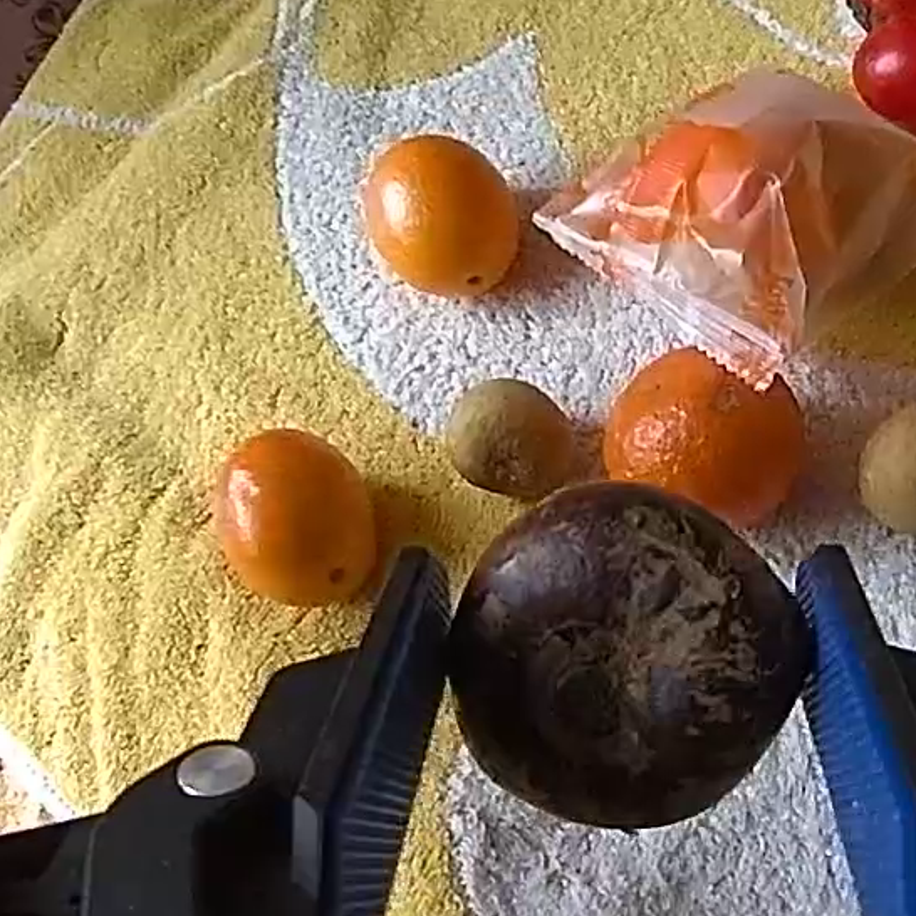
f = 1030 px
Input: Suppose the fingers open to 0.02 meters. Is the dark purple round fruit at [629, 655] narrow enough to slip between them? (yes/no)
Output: no
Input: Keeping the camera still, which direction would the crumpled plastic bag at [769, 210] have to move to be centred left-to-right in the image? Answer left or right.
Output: left
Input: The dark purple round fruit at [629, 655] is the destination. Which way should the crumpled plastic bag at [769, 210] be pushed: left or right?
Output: left
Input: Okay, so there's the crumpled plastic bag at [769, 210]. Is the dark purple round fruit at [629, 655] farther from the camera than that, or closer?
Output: closer
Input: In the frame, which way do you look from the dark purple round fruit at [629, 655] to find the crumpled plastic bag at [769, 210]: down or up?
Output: up
